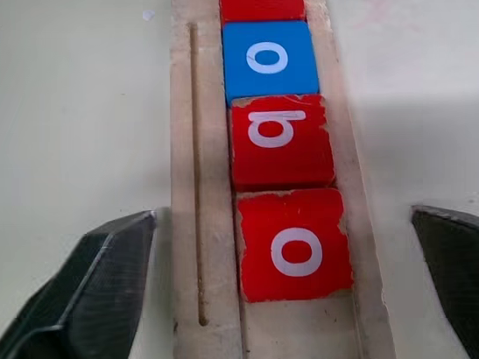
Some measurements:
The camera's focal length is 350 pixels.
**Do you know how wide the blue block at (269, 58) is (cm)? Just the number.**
3.0

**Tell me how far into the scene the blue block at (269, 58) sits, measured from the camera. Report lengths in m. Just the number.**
0.114

